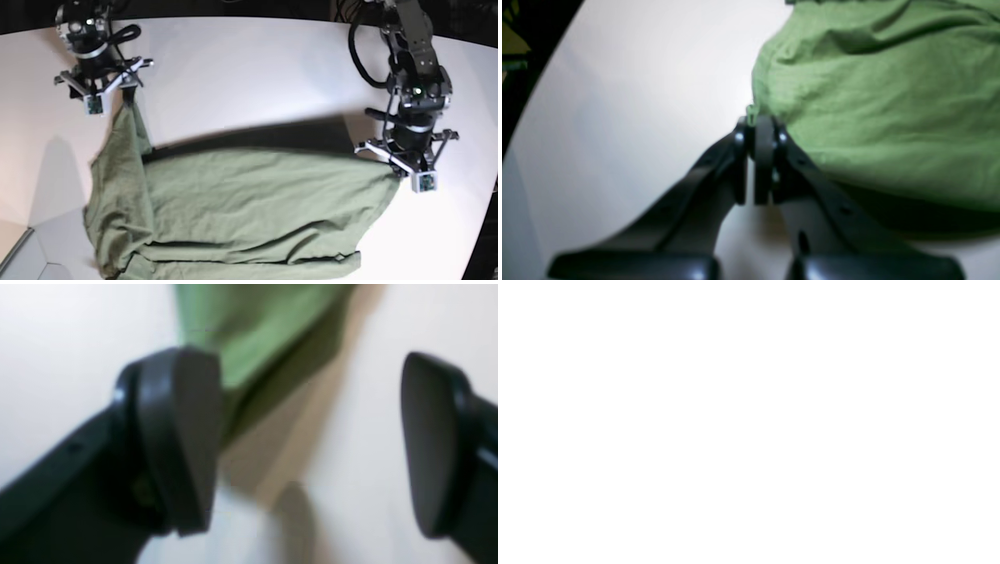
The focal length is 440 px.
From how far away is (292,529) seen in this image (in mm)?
147

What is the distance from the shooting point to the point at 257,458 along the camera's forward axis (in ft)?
0.499

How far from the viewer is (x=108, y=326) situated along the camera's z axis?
0.521 feet

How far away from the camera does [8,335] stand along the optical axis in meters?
0.156

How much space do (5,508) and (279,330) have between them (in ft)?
0.359

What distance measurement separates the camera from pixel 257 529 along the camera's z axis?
0.147m

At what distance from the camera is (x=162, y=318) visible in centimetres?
16.0

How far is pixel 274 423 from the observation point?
155mm

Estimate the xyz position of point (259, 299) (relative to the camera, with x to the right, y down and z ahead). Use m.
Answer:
(0.004, -0.045, 0.161)

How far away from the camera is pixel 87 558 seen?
7.8cm

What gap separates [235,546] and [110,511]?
0.225ft

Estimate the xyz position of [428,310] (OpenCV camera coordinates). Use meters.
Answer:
(0.071, -0.045, 0.166)

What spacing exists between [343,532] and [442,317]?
3.65 inches

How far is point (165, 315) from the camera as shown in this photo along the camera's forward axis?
0.161 meters

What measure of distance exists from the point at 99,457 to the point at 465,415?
0.221 ft

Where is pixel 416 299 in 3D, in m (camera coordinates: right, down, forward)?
(0.066, -0.049, 0.167)

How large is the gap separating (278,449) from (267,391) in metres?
0.021
